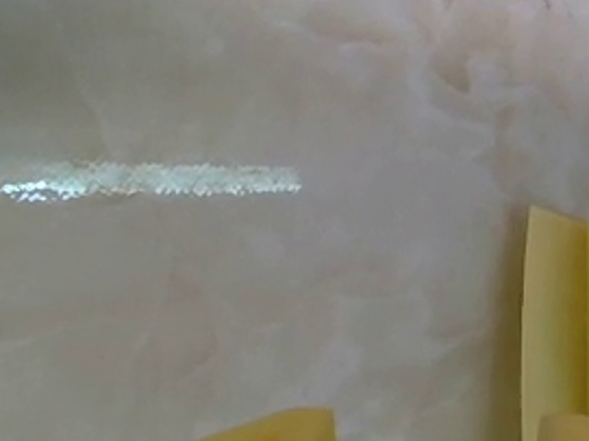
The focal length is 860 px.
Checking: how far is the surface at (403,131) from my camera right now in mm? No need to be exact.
The depth is 189 millimeters.
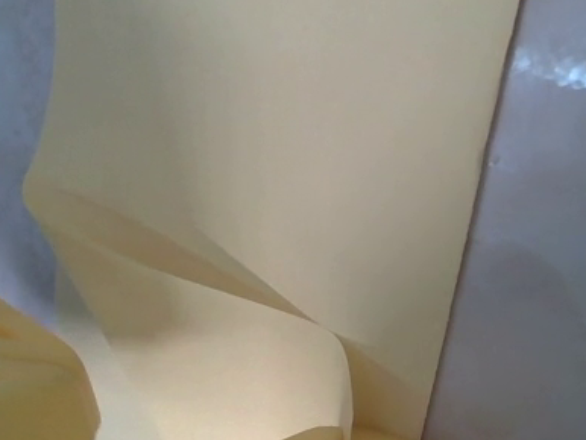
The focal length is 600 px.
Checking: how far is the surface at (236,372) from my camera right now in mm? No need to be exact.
The depth is 105 millimeters.
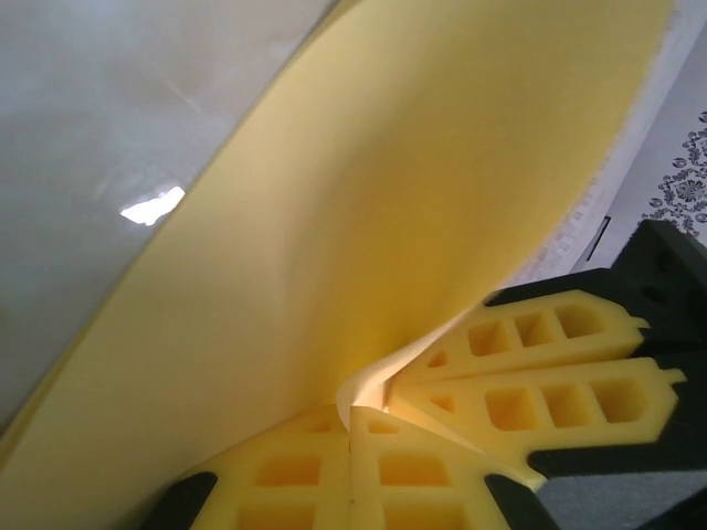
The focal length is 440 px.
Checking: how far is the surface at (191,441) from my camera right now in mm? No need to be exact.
The depth is 68 millimeters.
